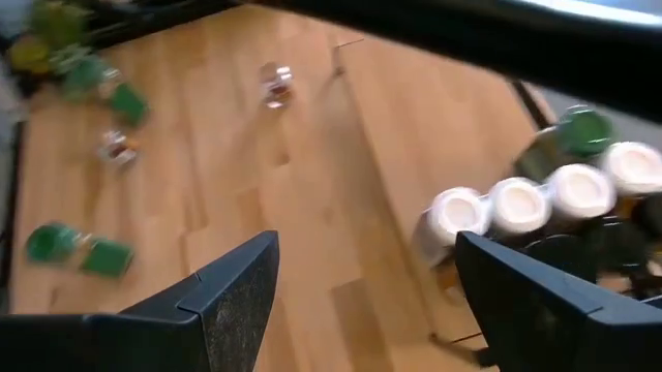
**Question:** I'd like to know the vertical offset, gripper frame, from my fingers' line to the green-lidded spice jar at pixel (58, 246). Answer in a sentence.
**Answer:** The gripper's vertical error to the green-lidded spice jar at pixel (58, 246), expressed in its own frame, is 121 mm down.

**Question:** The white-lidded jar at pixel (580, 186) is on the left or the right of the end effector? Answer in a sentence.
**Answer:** The side of the gripper that the white-lidded jar at pixel (580, 186) is on is the right.

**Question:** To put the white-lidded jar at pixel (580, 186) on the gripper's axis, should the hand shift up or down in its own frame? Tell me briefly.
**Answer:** Go down.

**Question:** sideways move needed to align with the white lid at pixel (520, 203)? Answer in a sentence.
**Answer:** Lining my fingers up with the white lid at pixel (520, 203) takes a sideways move of 133 mm to the right.

